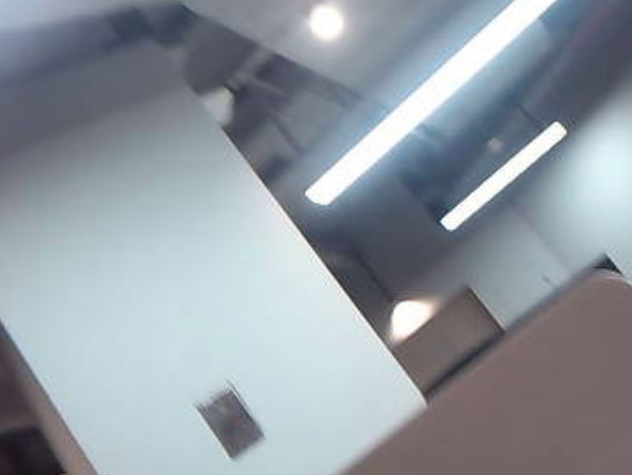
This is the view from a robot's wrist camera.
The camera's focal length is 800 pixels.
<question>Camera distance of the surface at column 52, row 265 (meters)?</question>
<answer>2.97</answer>
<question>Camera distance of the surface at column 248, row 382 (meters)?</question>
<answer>2.93</answer>
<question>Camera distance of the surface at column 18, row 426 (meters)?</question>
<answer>4.12</answer>
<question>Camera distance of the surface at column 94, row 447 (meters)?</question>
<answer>2.59</answer>
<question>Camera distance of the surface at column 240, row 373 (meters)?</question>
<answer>2.94</answer>
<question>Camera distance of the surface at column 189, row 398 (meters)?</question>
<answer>2.81</answer>
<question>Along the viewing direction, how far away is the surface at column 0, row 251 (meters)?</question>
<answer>2.94</answer>
